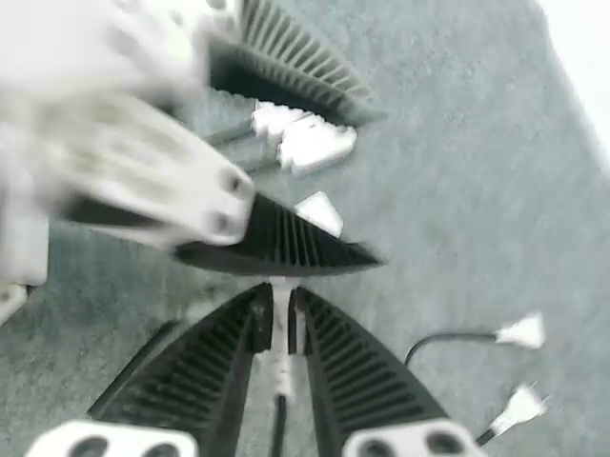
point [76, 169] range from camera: 8 cm.
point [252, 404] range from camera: 27 cm.
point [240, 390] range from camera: 10 cm.
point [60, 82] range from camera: 8 cm.
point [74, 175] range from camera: 8 cm.
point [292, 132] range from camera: 31 cm.
